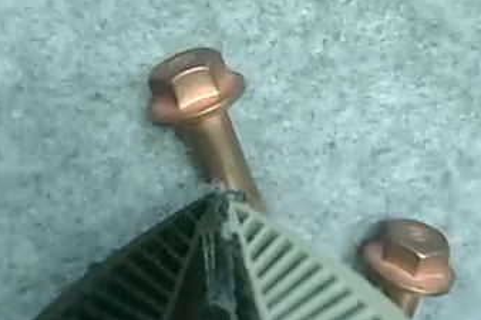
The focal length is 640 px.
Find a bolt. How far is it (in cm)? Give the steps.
Pixel: (409, 252)
Endpoints: (386, 220), (435, 295)
Apparent size = sqrt((435 - 386)^2 + (295 - 220)^2) = 90 px
Physical size ≈ 1.9 cm
Distance = focal length * physical size / apparent size = 640 * 1.9 / 90 = 13.5 cm
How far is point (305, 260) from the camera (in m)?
0.106
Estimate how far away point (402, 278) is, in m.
0.138
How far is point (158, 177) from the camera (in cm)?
14.3
